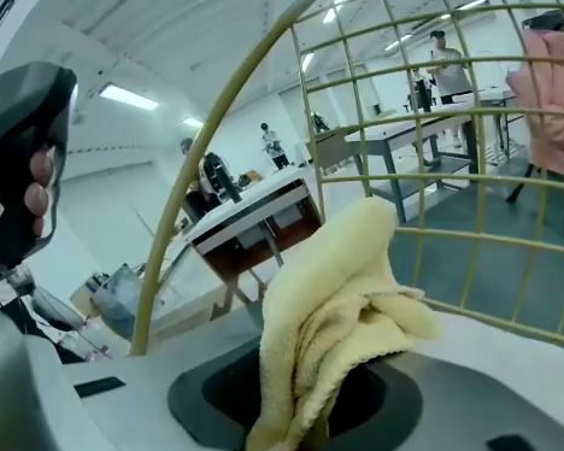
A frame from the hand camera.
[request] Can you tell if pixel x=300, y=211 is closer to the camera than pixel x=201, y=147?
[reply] No
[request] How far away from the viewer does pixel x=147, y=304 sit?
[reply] Maybe 13.0 cm.
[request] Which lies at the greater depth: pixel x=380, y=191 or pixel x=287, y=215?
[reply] Pixel x=287, y=215 is the more distant one.
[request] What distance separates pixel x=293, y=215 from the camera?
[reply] Somewhere near 117.4 cm.
